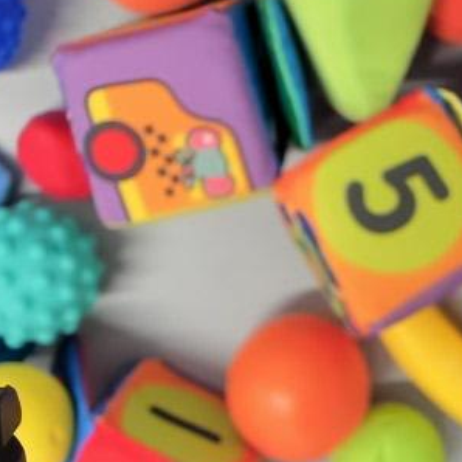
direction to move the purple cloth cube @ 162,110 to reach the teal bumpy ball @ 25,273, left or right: left
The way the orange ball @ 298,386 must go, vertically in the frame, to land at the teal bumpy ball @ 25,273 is up.
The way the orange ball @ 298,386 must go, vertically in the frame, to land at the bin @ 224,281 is up.
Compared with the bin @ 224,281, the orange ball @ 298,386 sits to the right in the photo.
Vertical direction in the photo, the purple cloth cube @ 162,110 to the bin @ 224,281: down.
